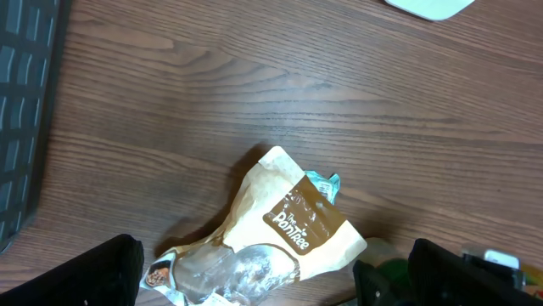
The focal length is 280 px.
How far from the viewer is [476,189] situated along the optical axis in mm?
384

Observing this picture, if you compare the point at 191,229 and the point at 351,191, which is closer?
the point at 191,229

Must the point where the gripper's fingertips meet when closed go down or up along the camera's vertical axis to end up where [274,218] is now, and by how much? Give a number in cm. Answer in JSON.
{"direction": "down", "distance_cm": 3.2}

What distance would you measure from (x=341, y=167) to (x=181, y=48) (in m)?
0.236

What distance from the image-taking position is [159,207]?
0.324 metres

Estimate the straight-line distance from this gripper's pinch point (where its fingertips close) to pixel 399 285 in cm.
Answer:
22.3

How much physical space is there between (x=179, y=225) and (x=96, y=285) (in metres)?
0.267

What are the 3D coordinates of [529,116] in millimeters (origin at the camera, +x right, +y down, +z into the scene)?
(357, -51, 380)

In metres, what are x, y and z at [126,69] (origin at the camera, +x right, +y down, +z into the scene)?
(-0.159, -0.092, 0.299)

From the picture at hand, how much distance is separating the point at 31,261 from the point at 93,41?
0.258 metres

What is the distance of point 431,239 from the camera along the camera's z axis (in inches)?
15.17

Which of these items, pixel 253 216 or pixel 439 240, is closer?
pixel 253 216

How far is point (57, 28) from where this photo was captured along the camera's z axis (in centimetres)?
25.9

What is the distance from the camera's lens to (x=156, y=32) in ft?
0.979

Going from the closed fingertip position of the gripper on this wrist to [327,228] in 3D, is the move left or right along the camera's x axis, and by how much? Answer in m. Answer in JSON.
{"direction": "right", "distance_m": 0.059}

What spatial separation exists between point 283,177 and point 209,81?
5.46 inches

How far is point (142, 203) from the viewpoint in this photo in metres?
0.321

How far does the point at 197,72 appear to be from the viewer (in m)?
0.310

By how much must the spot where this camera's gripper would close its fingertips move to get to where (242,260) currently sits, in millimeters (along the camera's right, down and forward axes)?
(-32, 81, 202)

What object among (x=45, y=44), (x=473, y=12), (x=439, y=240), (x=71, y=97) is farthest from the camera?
(x=439, y=240)

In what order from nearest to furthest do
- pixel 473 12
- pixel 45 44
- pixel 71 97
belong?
1. pixel 45 44
2. pixel 71 97
3. pixel 473 12

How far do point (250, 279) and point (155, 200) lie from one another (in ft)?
0.466

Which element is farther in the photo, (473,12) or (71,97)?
(473,12)

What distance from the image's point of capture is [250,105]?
1.061 feet

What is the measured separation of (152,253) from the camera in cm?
33.1

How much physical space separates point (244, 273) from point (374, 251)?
0.156m

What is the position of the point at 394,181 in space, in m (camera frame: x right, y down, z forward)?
(0.161, 0.037, 0.364)
